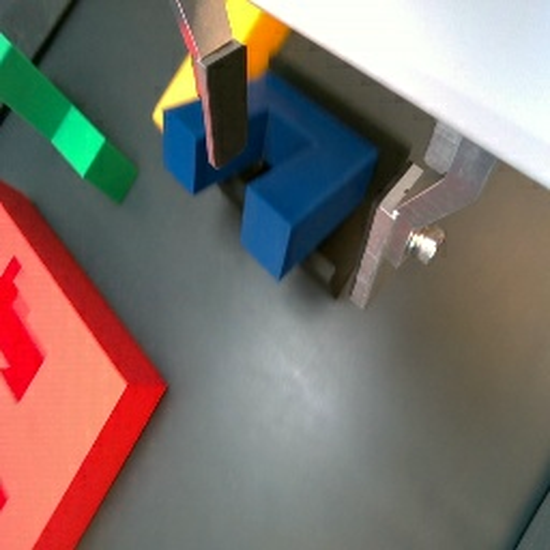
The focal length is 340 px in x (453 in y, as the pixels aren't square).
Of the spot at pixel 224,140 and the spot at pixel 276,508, the spot at pixel 224,140 is higher.
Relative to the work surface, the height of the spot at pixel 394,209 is 14.0 centimeters.
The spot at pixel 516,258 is 0.0 centimeters above the work surface.
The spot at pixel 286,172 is 7.7 centimeters above the work surface.
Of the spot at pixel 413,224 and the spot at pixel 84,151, the spot at pixel 413,224 is higher.
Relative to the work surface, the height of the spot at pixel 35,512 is 5.4 centimeters.
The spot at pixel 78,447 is 5.4 centimeters above the work surface.
